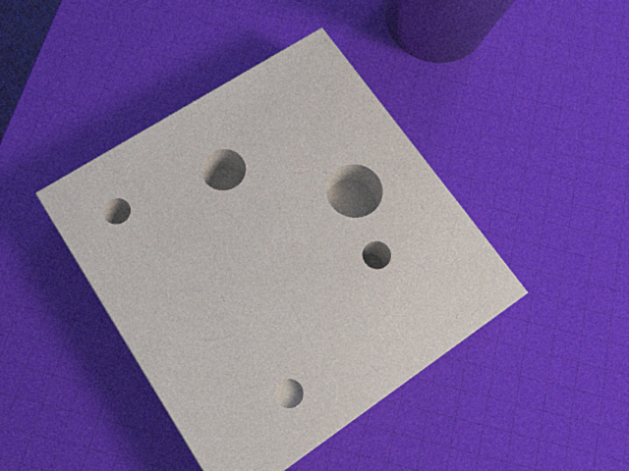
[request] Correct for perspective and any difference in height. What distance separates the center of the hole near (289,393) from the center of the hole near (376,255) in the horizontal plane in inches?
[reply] about 3 inches
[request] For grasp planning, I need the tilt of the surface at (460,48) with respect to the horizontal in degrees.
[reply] about 83 degrees
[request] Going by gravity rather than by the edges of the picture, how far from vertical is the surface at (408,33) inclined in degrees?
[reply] about 7 degrees
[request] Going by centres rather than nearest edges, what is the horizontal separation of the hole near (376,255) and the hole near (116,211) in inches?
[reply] about 5 inches
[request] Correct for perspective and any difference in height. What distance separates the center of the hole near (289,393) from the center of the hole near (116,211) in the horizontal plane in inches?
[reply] about 4 inches
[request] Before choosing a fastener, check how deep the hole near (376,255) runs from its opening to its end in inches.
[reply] about 1 inch
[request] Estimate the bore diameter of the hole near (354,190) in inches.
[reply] about 1 inch
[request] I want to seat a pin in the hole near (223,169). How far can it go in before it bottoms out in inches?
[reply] about 1 inch
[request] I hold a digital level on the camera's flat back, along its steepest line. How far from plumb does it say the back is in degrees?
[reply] about 74 degrees
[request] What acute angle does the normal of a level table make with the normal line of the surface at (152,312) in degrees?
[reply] about 0 degrees
